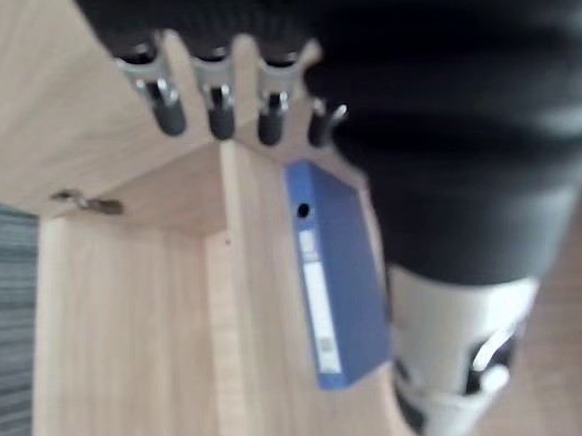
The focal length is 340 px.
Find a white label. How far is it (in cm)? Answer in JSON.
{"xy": [321, 316], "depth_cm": 43.9}
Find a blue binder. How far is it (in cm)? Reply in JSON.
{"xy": [345, 308], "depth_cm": 46.8}
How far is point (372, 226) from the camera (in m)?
0.637
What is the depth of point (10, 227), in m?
0.586
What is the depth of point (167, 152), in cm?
40.7
